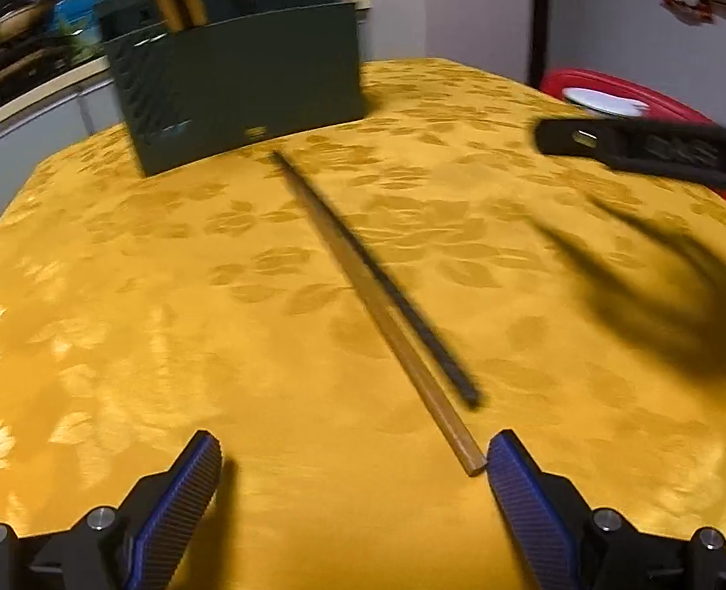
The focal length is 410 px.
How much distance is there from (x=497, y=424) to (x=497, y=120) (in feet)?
1.038

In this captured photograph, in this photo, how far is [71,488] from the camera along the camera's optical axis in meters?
0.109

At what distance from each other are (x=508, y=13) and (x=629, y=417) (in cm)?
102.5

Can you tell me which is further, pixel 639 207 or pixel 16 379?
pixel 639 207

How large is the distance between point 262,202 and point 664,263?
0.245m

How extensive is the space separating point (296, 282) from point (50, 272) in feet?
0.597

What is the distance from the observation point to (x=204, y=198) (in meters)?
0.257

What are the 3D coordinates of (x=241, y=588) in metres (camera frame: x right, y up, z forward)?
(-0.034, -0.082, 0.089)

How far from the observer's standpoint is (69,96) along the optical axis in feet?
2.314

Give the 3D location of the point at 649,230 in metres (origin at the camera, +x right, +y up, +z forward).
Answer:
(0.183, 0.046, 0.212)

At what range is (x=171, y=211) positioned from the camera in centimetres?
25.1

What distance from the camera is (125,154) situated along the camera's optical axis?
364mm

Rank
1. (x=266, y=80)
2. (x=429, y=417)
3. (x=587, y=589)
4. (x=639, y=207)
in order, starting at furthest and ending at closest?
(x=266, y=80) → (x=639, y=207) → (x=429, y=417) → (x=587, y=589)

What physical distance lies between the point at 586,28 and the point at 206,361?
236.5 cm

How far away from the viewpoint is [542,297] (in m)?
0.170

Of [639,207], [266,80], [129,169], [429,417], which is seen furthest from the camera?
[129,169]

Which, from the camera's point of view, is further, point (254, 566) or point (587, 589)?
point (254, 566)

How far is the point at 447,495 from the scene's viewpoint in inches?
4.31

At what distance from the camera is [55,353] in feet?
0.527

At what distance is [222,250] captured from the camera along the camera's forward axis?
209 mm

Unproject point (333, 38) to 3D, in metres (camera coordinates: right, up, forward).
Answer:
(-0.023, 0.217, 0.293)

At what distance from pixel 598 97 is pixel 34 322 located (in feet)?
2.587
